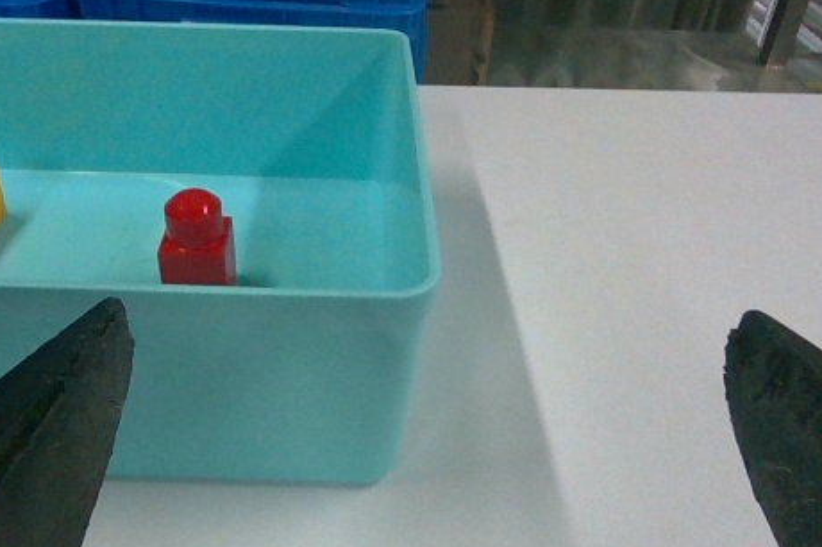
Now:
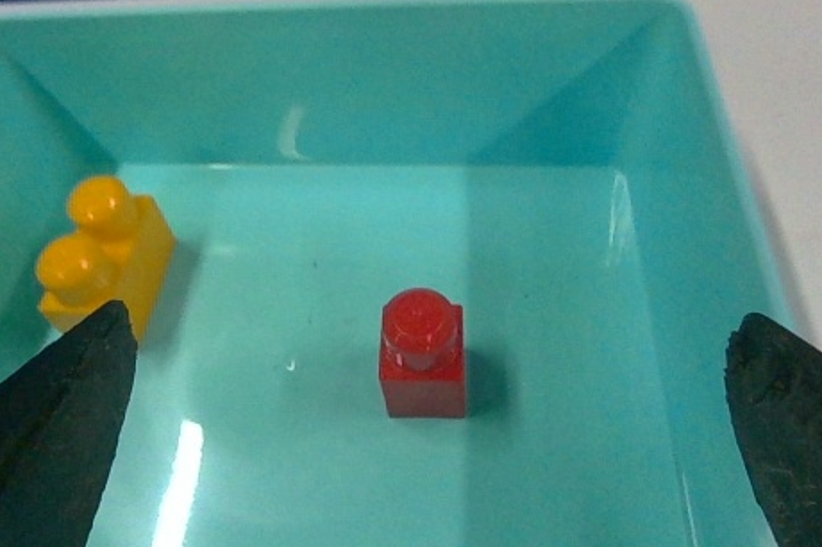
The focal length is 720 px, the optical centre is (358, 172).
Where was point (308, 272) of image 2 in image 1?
[117, 234]
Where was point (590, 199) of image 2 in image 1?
[351, 198]
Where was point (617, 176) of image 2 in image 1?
[375, 186]
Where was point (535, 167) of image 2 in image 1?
[313, 179]
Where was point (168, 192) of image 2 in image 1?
[7, 183]
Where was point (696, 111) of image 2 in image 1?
[402, 93]
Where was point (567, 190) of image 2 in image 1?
[335, 193]
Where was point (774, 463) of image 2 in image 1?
on the gripper
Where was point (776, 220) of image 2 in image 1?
[486, 218]
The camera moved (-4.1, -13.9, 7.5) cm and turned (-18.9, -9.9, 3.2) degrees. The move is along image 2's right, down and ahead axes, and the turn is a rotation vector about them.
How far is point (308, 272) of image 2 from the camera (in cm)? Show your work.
Match in image 1: (117, 234)
Lens distortion: small
Without the rotation = (117, 234) rotated by (18.9, 9.9, -3.2) degrees = (243, 5)
Disparity in y = 5 - 272 = -267 px
Pixels from centre = 5 - 172 = -167 px
Depth = (focal length * move down - pixels from centre * move ahead) / disparity = (720 * (-13.9) - (-167) * 7.5) / (-267) = (-10008 - (-1252.5)) / (-267) = -8755.5 / (-267) = 32.8 cm
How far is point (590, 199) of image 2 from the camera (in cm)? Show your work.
Match in image 1: (351, 198)
Lens distortion: small
Without the rotation = (351, 198) rotated by (18.9, 9.9, -3.2) degrees = (475, -51)
Disparity in y = -51 - 199 = -250 px
Pixels from centre = -51 - 172 = -223 px
Depth = (focal length * move down - pixels from centre * move ahead) / disparity = (720 * (-13.9) - (-223) * 7.5) / (-250) = (-10008 - (-1672.5)) / (-250) = -8335.5 / (-250) = 33.3 cm
